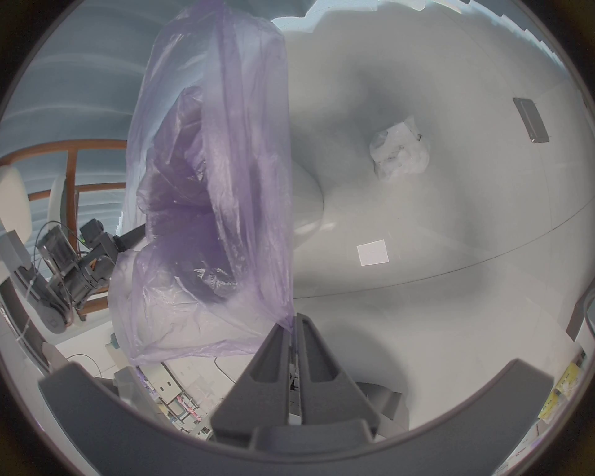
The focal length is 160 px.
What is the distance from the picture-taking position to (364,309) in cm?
32.7

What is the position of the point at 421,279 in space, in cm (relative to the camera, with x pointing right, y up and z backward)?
(25.5, -8.2, -27.1)

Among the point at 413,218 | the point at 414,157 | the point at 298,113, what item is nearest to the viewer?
the point at 414,157

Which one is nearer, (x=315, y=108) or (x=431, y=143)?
(x=431, y=143)

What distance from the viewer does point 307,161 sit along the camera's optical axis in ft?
1.062

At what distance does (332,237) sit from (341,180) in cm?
11.7

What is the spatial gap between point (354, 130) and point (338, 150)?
54mm

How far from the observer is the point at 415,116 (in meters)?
0.220

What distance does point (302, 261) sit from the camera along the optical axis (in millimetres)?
369

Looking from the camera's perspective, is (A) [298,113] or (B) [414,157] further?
(A) [298,113]

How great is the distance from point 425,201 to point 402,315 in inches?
9.60

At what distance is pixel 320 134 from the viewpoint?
0.302 meters

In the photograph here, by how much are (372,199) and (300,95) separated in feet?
0.953

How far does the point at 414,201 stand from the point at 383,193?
63mm

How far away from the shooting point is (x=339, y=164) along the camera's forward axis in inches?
11.81

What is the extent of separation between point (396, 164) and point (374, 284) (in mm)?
235

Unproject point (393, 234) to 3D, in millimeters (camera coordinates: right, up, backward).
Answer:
(189, 10, -282)

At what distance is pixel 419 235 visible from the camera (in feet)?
0.860

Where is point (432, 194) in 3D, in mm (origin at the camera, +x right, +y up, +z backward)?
(256, 84, -240)

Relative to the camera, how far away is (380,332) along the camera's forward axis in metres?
0.315

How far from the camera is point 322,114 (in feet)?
0.953

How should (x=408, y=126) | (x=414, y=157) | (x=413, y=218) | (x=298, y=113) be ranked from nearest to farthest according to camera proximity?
(x=408, y=126), (x=414, y=157), (x=413, y=218), (x=298, y=113)

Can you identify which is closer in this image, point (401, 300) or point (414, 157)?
point (414, 157)
